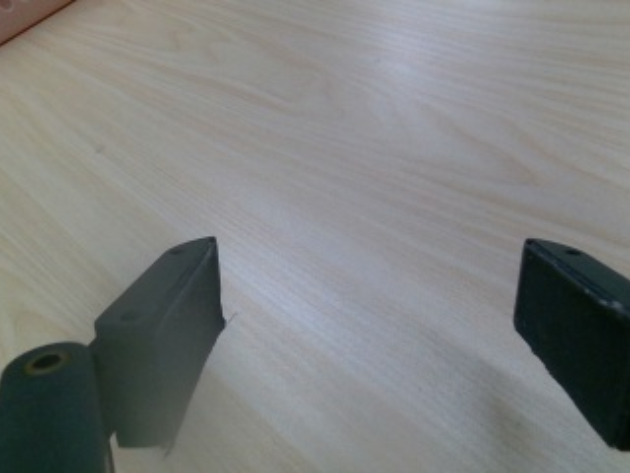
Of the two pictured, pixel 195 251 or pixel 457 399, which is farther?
pixel 457 399

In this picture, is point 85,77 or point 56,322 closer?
point 56,322

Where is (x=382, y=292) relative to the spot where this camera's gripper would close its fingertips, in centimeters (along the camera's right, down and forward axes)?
(1.2, 1.4, 4.2)

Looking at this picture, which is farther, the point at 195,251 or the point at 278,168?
the point at 278,168

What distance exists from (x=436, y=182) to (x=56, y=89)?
0.267 m

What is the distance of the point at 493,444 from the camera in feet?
0.390

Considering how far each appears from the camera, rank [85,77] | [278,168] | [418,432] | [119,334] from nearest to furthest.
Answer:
[119,334] < [418,432] < [278,168] < [85,77]

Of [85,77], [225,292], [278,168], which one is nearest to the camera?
[225,292]

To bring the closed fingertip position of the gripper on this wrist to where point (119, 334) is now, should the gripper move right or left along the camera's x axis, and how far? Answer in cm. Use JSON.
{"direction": "left", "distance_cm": 4.3}

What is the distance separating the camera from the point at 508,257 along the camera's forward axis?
0.150 meters

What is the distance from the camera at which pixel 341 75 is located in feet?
0.762

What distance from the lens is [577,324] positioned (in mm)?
76

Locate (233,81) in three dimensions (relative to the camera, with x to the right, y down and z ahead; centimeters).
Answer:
(-4.8, -9.1, 25.3)

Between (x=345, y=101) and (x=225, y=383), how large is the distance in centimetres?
14.7

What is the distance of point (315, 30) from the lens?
265 millimetres

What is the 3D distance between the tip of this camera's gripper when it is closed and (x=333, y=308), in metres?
0.047

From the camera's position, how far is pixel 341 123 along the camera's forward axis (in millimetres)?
211

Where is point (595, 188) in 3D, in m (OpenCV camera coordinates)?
(0.107, -0.018, 0.158)

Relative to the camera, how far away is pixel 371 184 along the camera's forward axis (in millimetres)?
184

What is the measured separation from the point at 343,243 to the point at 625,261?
9.8 cm

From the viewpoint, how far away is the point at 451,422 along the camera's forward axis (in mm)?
124

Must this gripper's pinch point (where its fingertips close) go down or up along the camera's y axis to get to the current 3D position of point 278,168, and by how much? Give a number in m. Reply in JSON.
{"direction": "up", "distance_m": 0.038}

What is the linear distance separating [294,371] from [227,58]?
0.673ft

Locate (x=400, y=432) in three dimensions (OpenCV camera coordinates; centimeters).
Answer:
(2.6, 5.8, 12.6)

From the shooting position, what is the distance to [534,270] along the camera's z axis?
8.9cm

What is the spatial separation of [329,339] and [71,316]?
109mm

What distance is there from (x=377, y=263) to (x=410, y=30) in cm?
15.6
